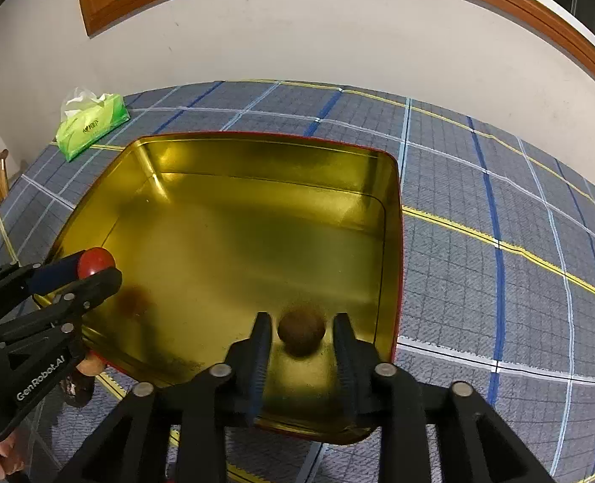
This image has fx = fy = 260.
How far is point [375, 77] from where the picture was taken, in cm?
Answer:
About 42.0 cm from the camera.
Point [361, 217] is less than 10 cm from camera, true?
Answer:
No.
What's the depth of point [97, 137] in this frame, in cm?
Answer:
Close to 31.8 cm.
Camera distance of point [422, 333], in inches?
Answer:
Around 5.7 in.
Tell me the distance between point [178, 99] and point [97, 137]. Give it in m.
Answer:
Estimated: 0.156 m.
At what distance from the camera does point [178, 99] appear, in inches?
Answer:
Approximately 14.4 in.
